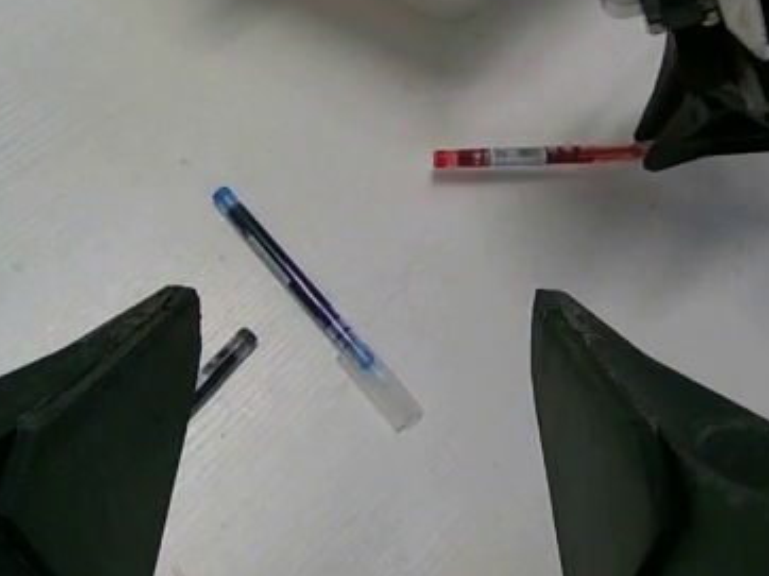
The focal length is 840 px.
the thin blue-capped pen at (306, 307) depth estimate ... 0.392 m
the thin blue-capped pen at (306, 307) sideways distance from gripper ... 0.035 m left
